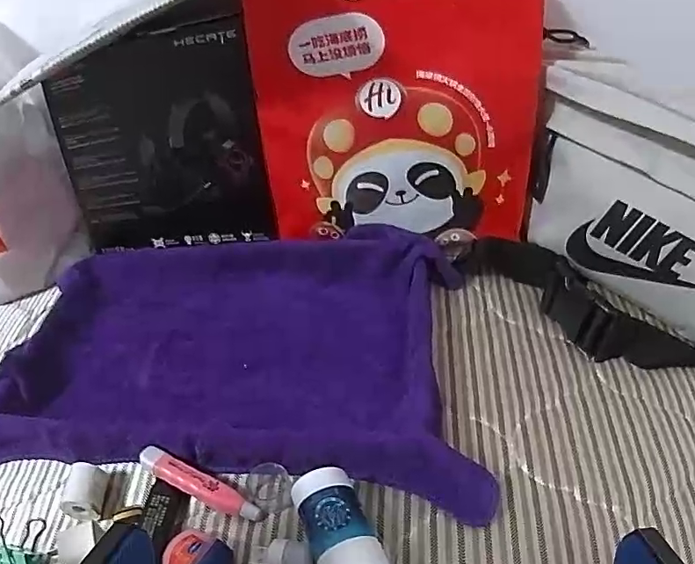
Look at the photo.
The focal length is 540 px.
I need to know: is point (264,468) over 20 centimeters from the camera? Yes.
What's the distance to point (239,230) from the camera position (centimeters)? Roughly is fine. 53 centimeters.
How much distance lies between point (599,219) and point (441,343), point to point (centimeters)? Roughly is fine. 17 centimeters.
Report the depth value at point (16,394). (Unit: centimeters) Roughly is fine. 37 centimeters.
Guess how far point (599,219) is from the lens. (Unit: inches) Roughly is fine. 16 inches.
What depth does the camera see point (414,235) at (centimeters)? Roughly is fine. 45 centimeters.
